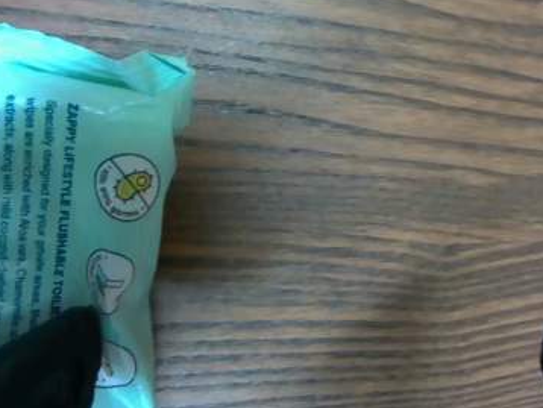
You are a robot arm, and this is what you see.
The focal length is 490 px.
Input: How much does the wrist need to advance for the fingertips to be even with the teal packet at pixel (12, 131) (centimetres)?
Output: 0.9 centimetres
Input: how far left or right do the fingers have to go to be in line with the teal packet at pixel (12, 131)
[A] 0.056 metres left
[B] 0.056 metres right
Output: [A]
